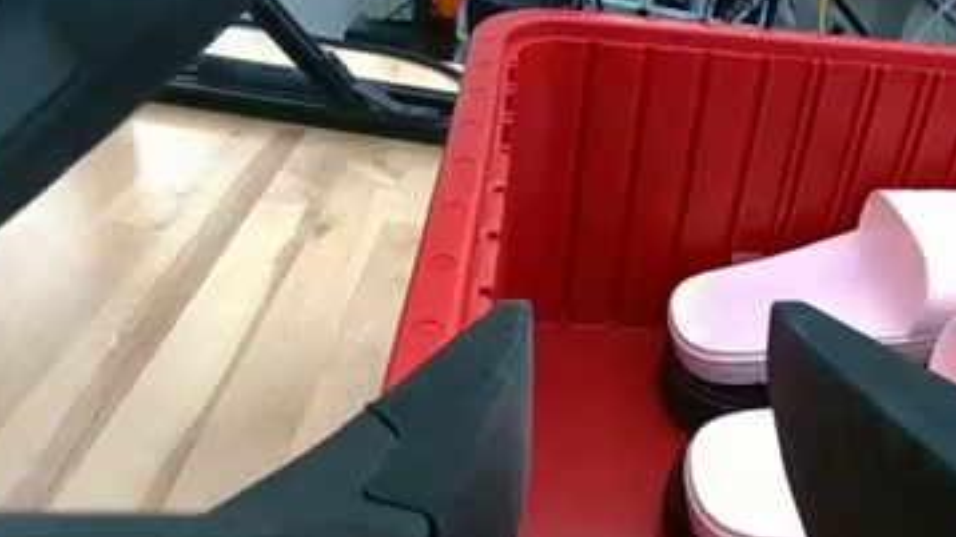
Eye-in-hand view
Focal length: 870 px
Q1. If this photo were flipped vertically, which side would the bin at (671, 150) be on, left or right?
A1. right

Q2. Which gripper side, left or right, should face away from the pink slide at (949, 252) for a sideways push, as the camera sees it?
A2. left

